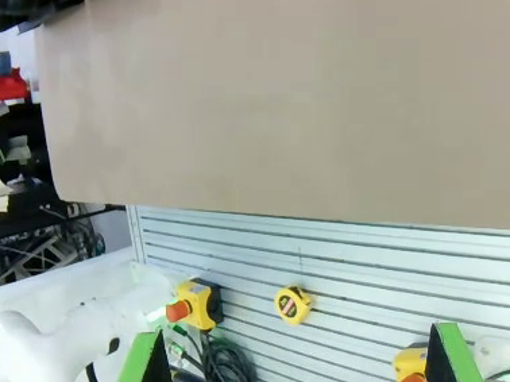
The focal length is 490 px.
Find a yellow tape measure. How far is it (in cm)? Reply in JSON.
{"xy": [292, 300], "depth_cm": 77.4}
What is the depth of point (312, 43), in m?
0.50
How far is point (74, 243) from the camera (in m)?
3.36
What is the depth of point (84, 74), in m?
0.83
